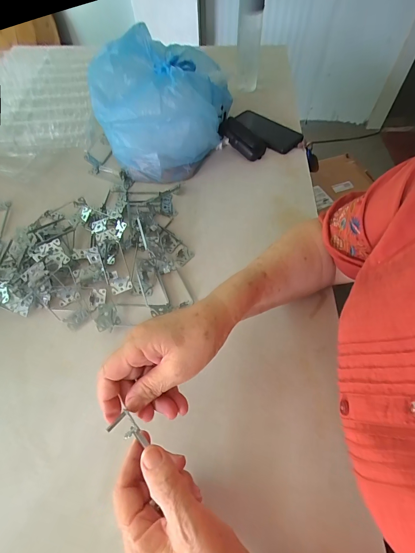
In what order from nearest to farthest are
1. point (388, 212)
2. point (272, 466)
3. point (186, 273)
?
point (388, 212)
point (272, 466)
point (186, 273)

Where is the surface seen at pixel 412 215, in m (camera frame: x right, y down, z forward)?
(0.172, -0.051, 0.242)

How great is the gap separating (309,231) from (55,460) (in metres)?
0.408

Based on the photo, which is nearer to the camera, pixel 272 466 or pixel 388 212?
pixel 388 212

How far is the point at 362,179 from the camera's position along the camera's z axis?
1.123 metres

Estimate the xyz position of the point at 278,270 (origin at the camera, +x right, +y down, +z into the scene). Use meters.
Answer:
(0.084, -0.007, 0.339)

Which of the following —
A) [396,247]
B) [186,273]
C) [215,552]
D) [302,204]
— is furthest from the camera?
[302,204]

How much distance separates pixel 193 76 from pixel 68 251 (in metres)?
0.398

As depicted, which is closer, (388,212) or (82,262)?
(388,212)

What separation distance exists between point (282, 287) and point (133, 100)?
0.421 meters

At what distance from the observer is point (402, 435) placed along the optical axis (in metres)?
0.206

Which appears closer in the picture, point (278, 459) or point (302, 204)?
point (278, 459)

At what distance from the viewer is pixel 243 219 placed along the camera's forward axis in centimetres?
53.1

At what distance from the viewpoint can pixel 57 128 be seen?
0.602 meters

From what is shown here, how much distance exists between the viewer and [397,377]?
22.6 centimetres

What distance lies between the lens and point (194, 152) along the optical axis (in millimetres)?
554

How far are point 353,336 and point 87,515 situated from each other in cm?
32.5

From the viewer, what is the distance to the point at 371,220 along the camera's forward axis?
30.2 cm

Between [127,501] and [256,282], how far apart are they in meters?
0.231

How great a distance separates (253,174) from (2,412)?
550 mm

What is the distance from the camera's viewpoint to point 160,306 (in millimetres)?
414

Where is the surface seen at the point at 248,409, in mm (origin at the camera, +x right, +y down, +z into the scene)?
(51, 163, 351)

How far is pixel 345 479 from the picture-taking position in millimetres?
310
